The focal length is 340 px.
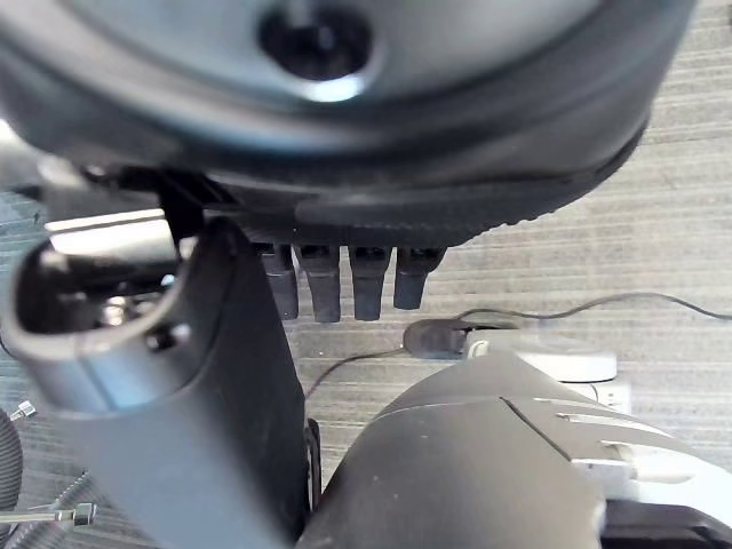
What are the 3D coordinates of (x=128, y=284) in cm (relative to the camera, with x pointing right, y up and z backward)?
(-3.7, 0.0, -5.4)

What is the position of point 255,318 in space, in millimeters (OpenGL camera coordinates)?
(-20, -6, -65)

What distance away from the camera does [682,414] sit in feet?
1.69

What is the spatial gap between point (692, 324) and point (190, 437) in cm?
69.7

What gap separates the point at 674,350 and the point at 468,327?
11.91 inches

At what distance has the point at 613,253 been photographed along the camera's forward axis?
538 millimetres

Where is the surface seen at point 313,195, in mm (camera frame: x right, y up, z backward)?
(-9, 17, -63)

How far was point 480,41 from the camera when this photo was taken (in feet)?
0.15

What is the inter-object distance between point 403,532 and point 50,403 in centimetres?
6.2

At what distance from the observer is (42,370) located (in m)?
0.04

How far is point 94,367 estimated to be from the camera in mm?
41

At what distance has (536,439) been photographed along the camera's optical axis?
0.296 ft

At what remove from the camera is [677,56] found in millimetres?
540

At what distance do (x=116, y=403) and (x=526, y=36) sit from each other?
71 mm

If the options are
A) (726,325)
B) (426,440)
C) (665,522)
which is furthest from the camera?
(726,325)

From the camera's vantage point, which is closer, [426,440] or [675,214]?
[426,440]

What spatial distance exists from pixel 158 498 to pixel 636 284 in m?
0.66

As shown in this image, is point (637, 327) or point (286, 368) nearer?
point (286, 368)

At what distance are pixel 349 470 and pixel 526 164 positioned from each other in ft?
0.28

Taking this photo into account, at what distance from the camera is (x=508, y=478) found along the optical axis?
0.248 feet

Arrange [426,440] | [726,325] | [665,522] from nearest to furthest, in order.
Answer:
[665,522] → [426,440] → [726,325]

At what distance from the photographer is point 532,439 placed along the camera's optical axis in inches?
3.55
